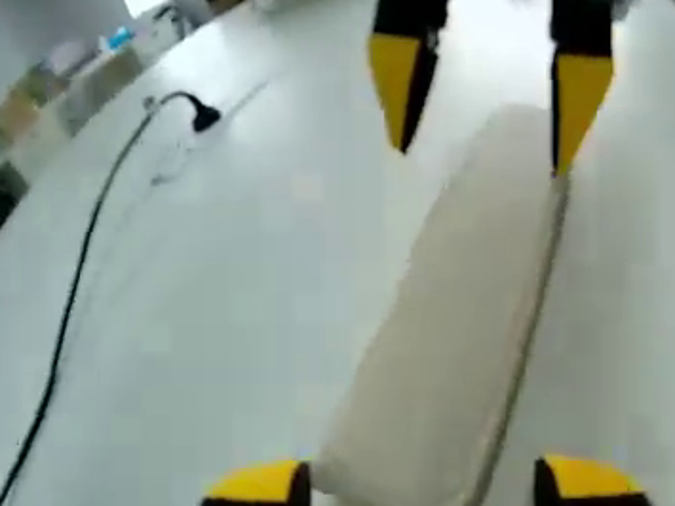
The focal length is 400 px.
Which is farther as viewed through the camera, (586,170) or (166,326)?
(166,326)

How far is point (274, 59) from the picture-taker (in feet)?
1.721

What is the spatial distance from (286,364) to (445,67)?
310 mm

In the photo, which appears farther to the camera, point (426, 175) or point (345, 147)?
point (345, 147)

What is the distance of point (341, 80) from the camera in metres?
0.392

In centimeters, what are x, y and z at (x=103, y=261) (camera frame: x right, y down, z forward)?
(-21.9, 0.2, 32.4)

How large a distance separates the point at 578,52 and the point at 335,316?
162mm

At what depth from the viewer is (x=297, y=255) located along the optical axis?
236mm

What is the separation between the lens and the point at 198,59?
72.8 centimetres

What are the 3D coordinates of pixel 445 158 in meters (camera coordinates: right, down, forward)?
(0.069, -0.063, 0.252)

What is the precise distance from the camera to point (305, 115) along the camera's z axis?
0.360 meters

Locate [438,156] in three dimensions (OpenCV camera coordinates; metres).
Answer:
(0.065, -0.065, 0.256)

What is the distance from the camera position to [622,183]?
0.193 m

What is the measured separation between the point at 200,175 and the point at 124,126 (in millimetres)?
384

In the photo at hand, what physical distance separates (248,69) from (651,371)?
58.4cm

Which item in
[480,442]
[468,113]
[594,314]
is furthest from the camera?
[468,113]

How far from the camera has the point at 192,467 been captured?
17.0 centimetres

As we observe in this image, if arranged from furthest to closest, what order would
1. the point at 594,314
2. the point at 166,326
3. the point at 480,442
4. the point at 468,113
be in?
the point at 468,113
the point at 166,326
the point at 594,314
the point at 480,442

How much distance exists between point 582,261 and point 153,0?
13.213 feet

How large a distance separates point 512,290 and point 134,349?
0.758 feet

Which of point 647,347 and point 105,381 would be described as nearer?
point 647,347

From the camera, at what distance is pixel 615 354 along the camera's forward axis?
13.5 cm

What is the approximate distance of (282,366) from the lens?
0.190 meters
